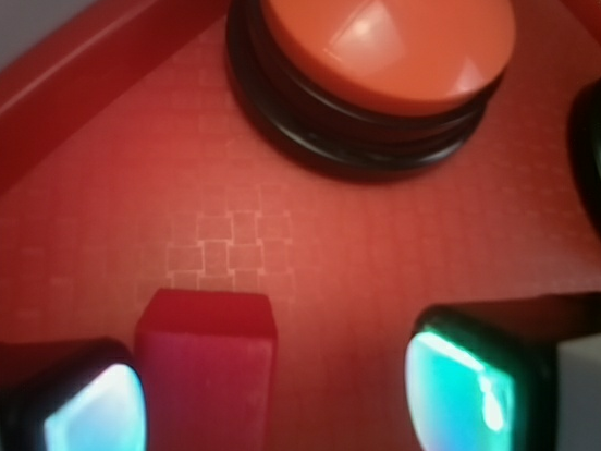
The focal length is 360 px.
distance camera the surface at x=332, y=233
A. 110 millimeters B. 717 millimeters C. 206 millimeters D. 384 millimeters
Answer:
A
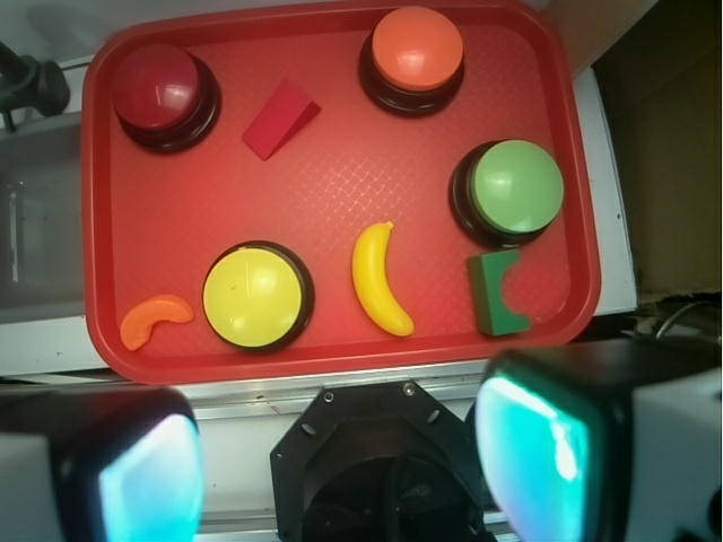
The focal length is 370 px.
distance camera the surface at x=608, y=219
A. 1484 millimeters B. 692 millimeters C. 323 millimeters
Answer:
C
